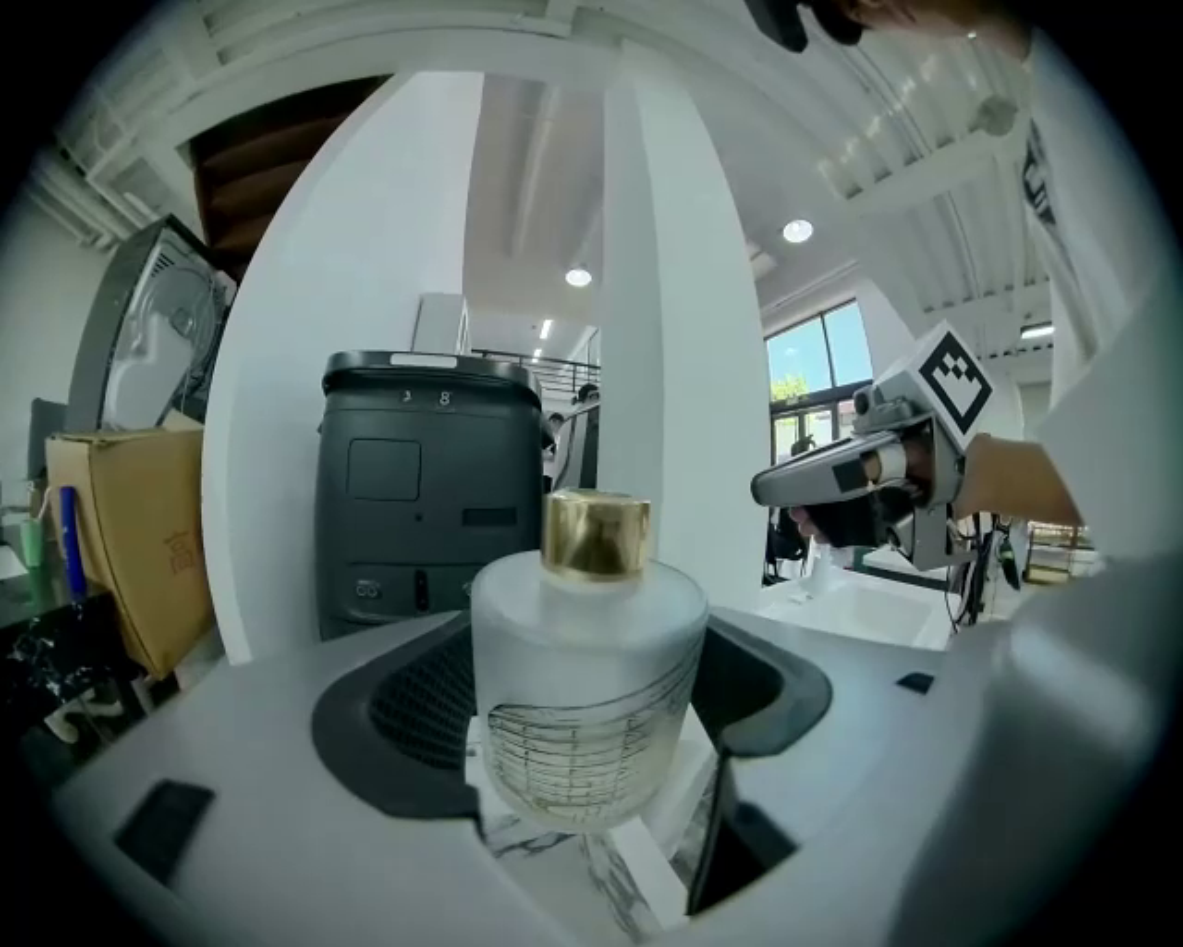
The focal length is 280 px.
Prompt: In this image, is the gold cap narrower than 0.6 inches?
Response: no

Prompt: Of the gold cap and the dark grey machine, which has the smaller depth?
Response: gold cap

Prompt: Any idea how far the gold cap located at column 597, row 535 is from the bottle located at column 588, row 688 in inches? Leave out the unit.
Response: 1.9

